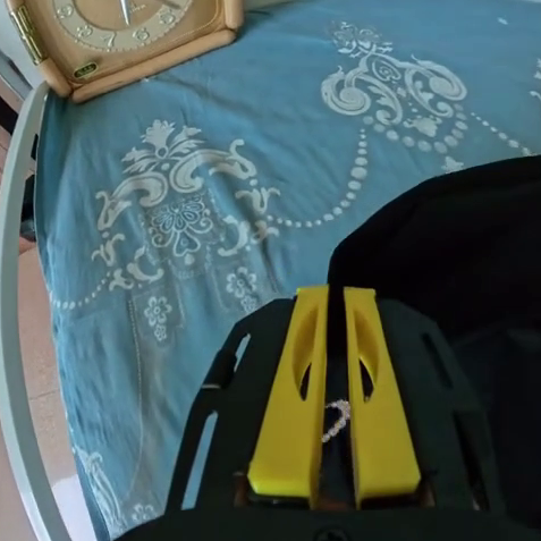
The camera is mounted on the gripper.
From where this photo was taken, how far away is pixel column 128, row 302?
A) 52.0 cm
B) 205.1 cm
C) 103.3 cm
A)
Say whether pixel column 176, row 404 sits closer to the lens than pixel column 213, row 193 does.
A) No
B) Yes
B)
How far does pixel column 169, row 162 lie from the point of view of this shot?
A) 42.5 cm
B) 59.9 cm
B)
Need the farther of pixel column 302, row 271 and pixel column 529, row 53 from the camera.
A) pixel column 529, row 53
B) pixel column 302, row 271
A)
I'm wondering how far pixel column 169, row 162 is from pixel column 302, row 271.
A) 5.5 cm
B) 34.3 cm
C) 10.1 cm
D) 18.6 cm
B)
